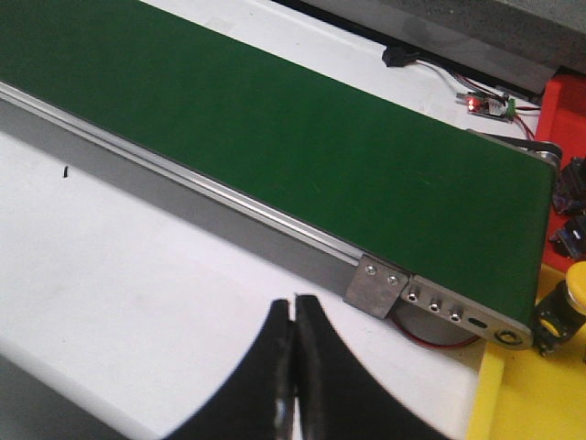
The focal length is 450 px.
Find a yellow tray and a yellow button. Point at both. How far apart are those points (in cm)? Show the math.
Yellow tray: pixel (529, 394), depth ~ 32.0 cm
Yellow button: pixel (577, 272), depth ~ 29.4 cm
Offset across the image ~ 9.1 cm
Depth offset = 32.0 - 29.4 = 2.6 cm
Distance = sqrt(offset across the image**2 + depth offset**2) = sqrt(9.1**2 + 2.6**2) = 9.5 cm
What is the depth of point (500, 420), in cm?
30.8
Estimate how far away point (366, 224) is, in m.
0.307
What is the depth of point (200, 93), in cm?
36.4
